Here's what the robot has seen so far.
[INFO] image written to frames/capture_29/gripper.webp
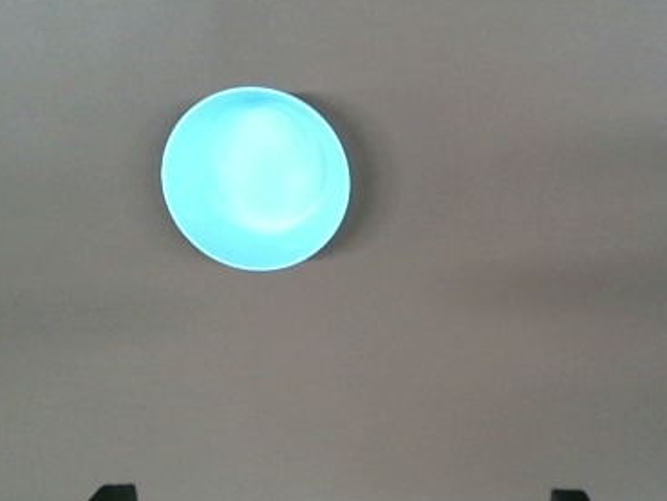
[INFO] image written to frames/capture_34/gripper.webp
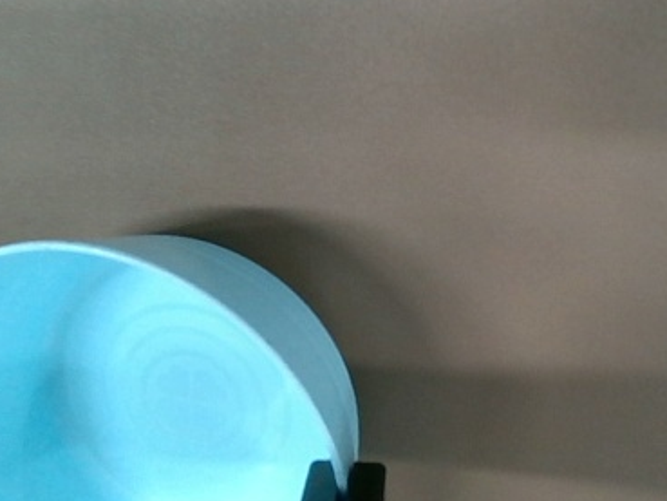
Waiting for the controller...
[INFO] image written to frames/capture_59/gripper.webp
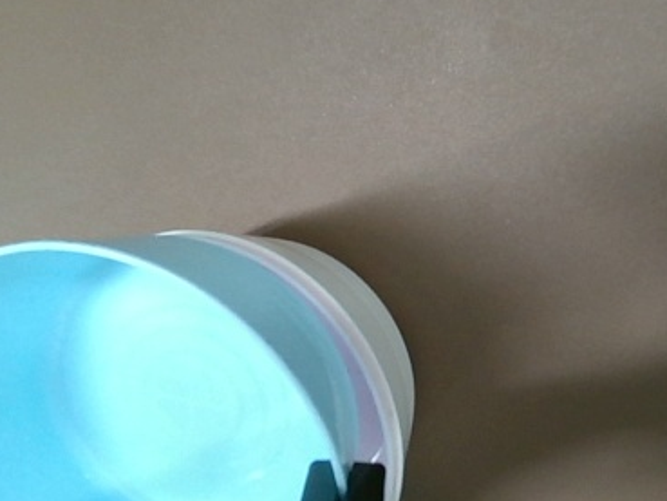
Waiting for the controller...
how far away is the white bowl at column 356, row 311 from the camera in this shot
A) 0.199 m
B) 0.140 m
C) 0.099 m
A)
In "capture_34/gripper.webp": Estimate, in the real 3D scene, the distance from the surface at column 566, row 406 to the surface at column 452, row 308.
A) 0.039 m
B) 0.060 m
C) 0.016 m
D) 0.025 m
A)
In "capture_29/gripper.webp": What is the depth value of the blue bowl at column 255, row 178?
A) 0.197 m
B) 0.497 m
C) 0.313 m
B)
